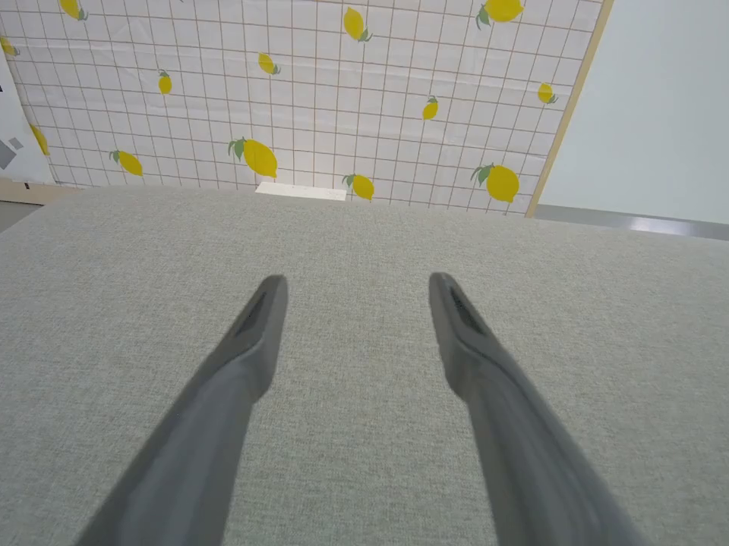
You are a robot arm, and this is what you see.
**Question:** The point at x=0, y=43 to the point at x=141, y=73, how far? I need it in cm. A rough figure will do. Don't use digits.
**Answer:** thirty-three centimetres

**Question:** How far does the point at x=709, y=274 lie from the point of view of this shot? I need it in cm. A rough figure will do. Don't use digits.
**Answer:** thirty-six centimetres

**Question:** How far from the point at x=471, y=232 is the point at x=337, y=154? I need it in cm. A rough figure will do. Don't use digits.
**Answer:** fifty-eight centimetres

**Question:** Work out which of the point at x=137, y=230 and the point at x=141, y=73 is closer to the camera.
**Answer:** the point at x=137, y=230

